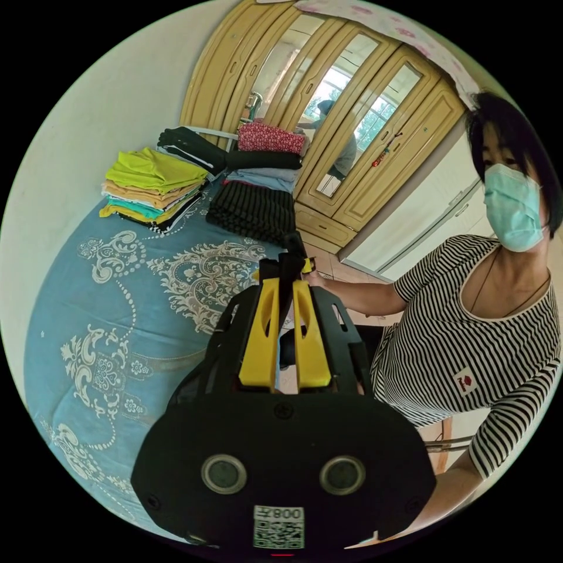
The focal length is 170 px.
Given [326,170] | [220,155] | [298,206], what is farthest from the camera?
[298,206]

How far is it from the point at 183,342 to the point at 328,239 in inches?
81.10

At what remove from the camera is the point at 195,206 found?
2.577ft

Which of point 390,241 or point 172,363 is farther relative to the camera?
point 390,241

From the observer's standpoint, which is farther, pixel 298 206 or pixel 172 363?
pixel 298 206

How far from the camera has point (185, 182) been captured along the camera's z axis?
0.581 metres

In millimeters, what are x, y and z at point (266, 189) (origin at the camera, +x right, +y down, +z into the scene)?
(-106, -634, 961)

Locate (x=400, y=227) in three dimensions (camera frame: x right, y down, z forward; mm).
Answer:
(1401, -722, 1601)

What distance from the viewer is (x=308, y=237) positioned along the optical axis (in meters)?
2.107

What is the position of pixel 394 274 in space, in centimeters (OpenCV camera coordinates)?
(186.5, -22.1, 239.2)

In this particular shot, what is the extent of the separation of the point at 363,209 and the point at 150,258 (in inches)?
77.89

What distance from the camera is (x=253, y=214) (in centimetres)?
78.1

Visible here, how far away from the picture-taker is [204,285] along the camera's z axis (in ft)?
2.020

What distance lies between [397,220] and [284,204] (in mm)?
1429

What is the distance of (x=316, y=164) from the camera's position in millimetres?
1229

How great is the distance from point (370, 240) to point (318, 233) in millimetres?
681

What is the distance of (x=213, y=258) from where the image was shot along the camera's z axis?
68.7 centimetres

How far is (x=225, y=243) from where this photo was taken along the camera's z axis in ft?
2.480

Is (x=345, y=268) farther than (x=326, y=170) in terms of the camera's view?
Yes

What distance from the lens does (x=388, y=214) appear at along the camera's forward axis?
1.506 m

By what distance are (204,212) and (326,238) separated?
166.7 centimetres

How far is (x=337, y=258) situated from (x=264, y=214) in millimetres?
1767

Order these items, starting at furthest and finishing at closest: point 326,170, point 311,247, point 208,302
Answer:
1. point 311,247
2. point 326,170
3. point 208,302
